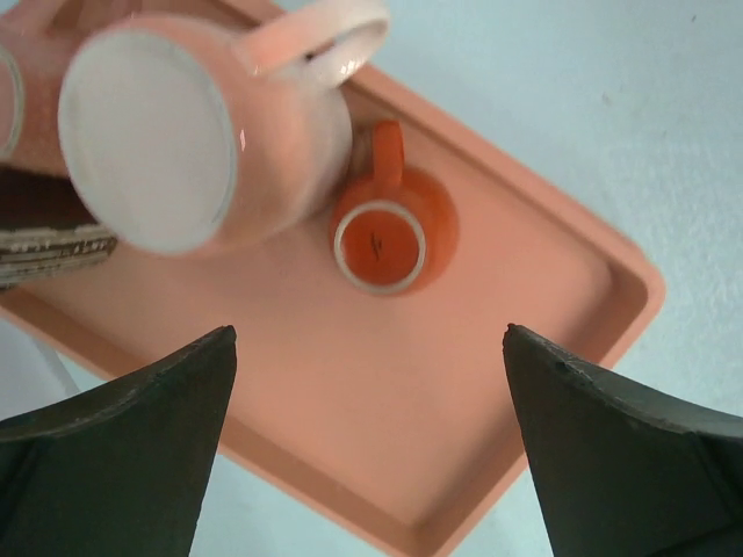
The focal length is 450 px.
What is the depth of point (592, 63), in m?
0.218
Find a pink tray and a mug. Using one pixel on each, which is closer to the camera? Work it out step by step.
Pink tray: pixel (369, 409), depth ≈ 27.2 cm
Mug: pixel (204, 134), depth ≈ 14.1 cm
Compare the depths: 14.1 < 27.2
Closer: mug
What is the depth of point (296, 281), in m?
0.258
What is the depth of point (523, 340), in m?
0.131
